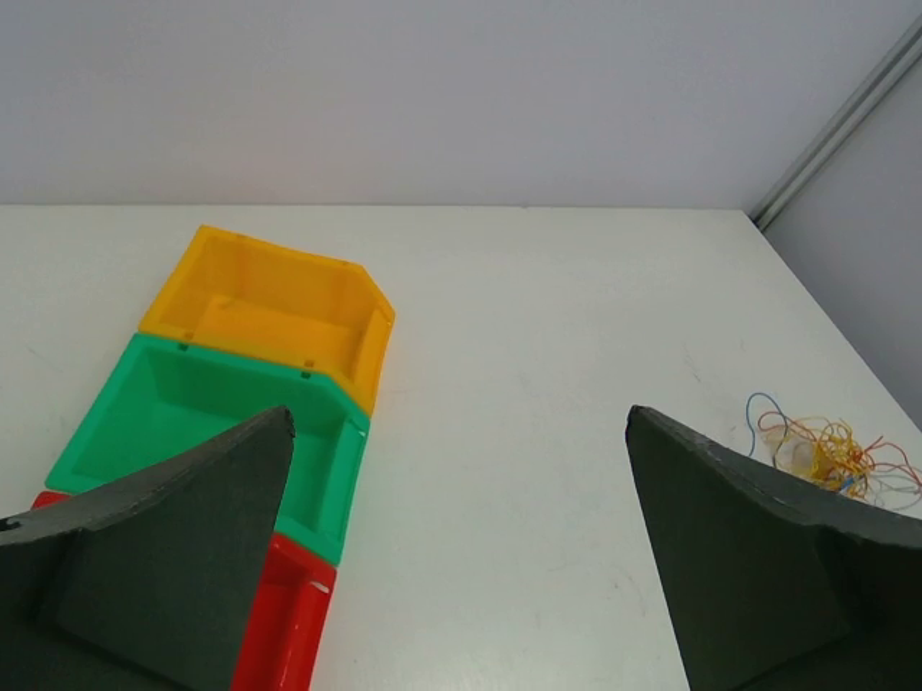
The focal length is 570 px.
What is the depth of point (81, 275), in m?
0.502
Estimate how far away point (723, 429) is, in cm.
60.4
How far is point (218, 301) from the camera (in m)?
0.523
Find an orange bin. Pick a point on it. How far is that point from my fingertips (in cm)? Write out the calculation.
Where the fingertips would meet: at (458, 419), depth ≈ 14.9 cm
Orange bin: at (241, 295), depth ≈ 52.6 cm
Forward = object depth - fingertip depth = 52.6 - 14.9 = 37.7 cm
Right of the fingertips ≈ -20.7 cm
Down from the fingertips ≈ -7.2 cm
Total distance = sqrt(forward^2 + right^2 + down^2) = sqrt(37.7^2 + (-20.7)^2 + (-7.2)^2) = 43.6 cm
